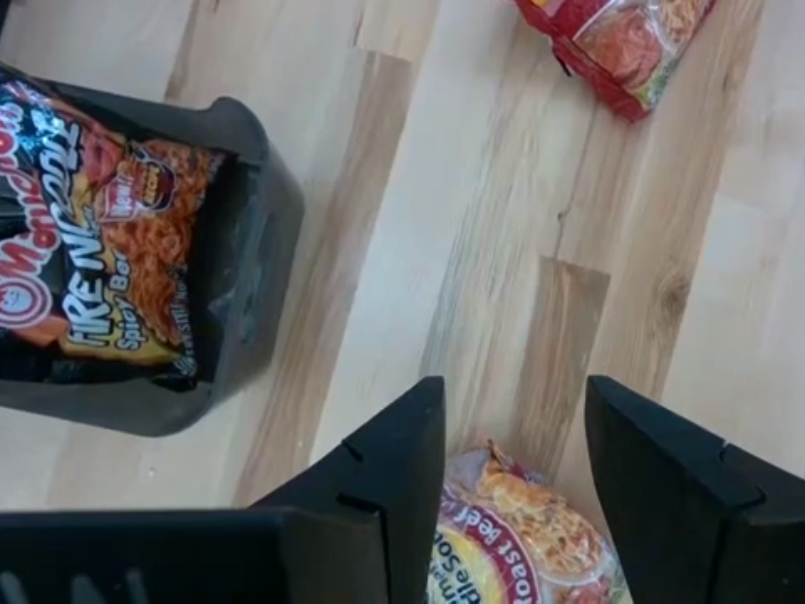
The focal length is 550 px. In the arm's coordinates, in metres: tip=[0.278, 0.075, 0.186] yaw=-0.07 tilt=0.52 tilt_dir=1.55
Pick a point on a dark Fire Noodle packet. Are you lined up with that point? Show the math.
Dark Fire Noodle packet: pixel (66, 218)
Where the gripper would land: (492, 401)
Gap right in the image ≈ -0.175 m
Gap up in the image ≈ 0.073 m
Image right, in the arm's axes = (cos(yaw), sin(yaw)) = (cos(-0.07), sin(-0.07)) = (0.998, -0.070)
Image up, in the arm's axes = (-sin(yaw), cos(yaw)) = (0.070, 0.998)
Move = gap right · image right + gap up · image up = -0.175 · (0.998, -0.070) + 0.073 · (0.070, 0.998) = (-0.170, 0.085) m
New position = tip + move = (0.278, 0.075) + (-0.170, 0.085) = (0.108, 0.160) m
Length of the move = √((-0.170)² + 0.085²) = 0.190 m
Lined up (within 0.02 m)? 0.190 ≥ 0.02, so no
